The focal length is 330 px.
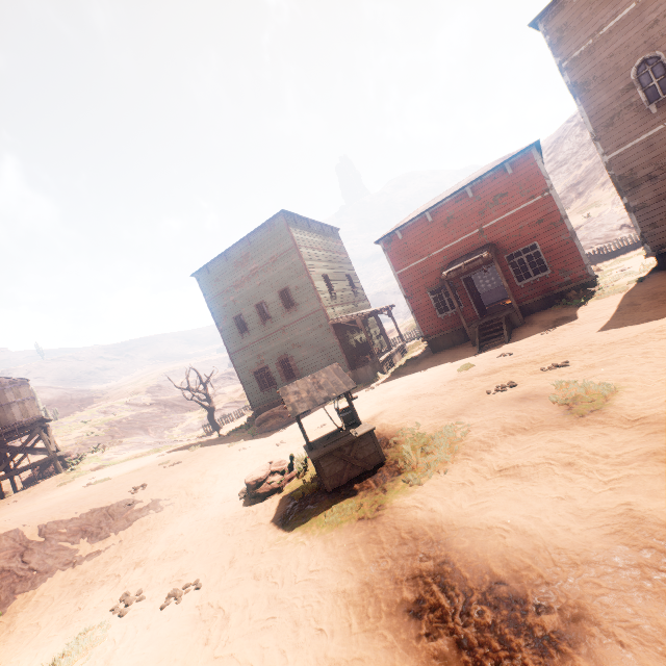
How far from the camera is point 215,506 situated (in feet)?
30.5

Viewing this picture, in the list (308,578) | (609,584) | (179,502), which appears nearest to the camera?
(609,584)

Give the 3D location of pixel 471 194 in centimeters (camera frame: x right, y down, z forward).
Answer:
(656, -656, 1573)

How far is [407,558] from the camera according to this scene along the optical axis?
164 inches

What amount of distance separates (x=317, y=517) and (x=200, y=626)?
90.2 inches

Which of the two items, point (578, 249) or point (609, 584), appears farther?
point (578, 249)

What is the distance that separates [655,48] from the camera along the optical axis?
11039 mm

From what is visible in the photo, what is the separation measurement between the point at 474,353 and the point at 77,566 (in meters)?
14.7

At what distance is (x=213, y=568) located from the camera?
235 inches

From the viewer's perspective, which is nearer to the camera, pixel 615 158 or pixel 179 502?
pixel 179 502

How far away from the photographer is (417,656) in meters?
2.94

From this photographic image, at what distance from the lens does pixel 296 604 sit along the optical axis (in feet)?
13.7

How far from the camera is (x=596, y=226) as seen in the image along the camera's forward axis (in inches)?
1134

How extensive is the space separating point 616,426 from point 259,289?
61.9ft

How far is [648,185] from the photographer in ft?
39.9

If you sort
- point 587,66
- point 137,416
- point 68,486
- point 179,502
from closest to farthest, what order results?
point 179,502, point 587,66, point 68,486, point 137,416

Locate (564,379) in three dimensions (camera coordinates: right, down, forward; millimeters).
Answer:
(5014, 1003, 7211)

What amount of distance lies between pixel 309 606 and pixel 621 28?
61.3 feet

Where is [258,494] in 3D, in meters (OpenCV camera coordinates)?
(-1.82, 3.96, 8.16)

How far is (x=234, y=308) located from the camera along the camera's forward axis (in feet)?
72.4

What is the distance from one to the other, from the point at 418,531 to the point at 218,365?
3052 inches

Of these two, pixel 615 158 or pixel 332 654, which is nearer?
pixel 332 654

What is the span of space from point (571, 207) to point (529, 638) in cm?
4724
